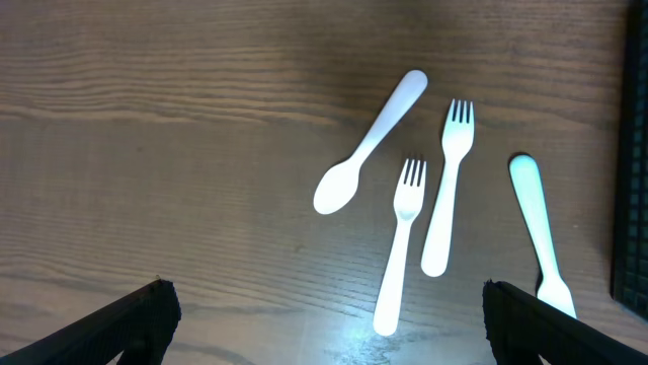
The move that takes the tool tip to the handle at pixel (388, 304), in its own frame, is 5.7 cm right, 16.0 cm down and 15.0 cm forward.
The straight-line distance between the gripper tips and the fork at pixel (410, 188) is 22.2 cm.
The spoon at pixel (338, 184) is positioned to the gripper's right.
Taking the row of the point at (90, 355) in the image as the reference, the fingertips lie above it.
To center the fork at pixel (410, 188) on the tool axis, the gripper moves 7.8 cm right and 6.5 cm down.
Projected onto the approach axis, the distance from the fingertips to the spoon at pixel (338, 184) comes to 20.9 cm.
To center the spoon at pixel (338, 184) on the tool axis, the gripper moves 1.2 cm right and 6.6 cm down.
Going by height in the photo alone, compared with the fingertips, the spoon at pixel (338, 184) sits higher.
